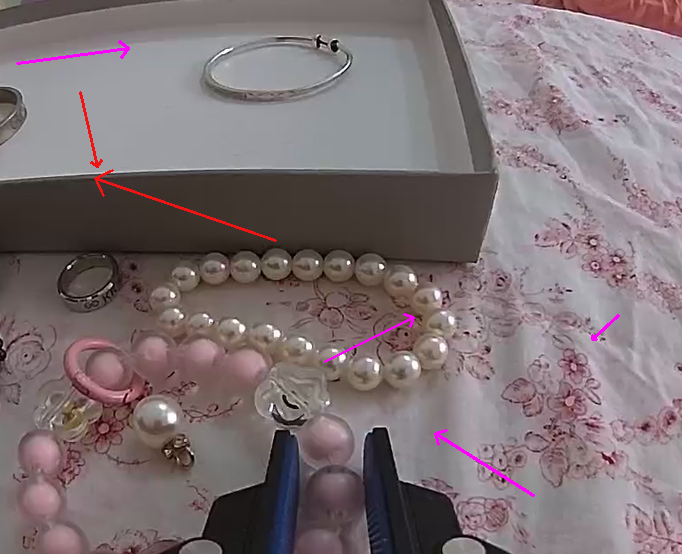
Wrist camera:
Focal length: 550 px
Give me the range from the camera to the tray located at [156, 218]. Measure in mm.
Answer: 157 mm
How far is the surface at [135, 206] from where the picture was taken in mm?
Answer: 153 mm
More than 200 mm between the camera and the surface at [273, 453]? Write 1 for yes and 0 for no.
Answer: 0
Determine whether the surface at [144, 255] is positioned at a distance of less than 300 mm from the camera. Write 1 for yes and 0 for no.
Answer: 1
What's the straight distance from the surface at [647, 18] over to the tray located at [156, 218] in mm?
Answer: 1104 mm
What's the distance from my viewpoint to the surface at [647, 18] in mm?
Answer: 882 mm
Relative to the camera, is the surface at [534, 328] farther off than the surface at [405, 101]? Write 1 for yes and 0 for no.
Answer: 0
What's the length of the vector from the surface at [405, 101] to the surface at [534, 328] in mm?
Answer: 127 mm
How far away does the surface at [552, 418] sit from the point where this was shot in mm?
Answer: 132 mm
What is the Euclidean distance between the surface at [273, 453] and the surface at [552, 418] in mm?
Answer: 73 mm
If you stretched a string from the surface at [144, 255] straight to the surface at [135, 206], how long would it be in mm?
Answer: 23 mm
